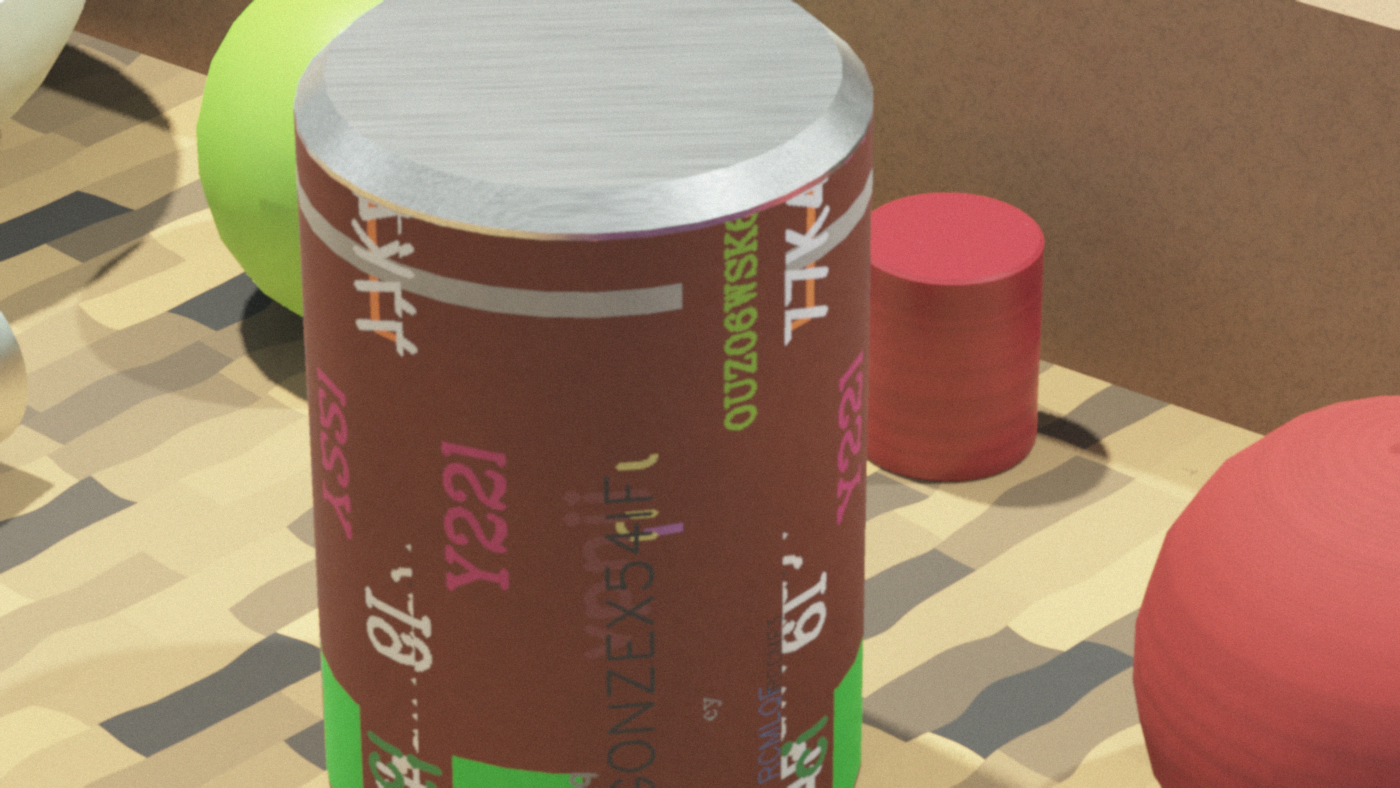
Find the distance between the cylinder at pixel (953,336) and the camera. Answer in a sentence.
The estimated depth of the cylinder at pixel (953,336) from the camera is 72.2 centimetres.
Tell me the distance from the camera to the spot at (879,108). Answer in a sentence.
The distance between the lens and the spot at (879,108) is 76.6 centimetres.
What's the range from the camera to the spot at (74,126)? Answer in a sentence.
From where the picture was taken, the spot at (74,126) is about 83.8 centimetres away.
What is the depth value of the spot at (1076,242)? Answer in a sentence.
Seen from the camera, the spot at (1076,242) lies at a depth of 75.3 centimetres.
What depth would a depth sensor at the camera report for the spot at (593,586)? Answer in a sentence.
In this image, the depth of the spot at (593,586) is roughly 60.8 centimetres.
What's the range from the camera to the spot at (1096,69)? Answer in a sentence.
From the viewpoint of this photo, the spot at (1096,69) is 73.7 centimetres away.
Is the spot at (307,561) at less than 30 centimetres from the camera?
no
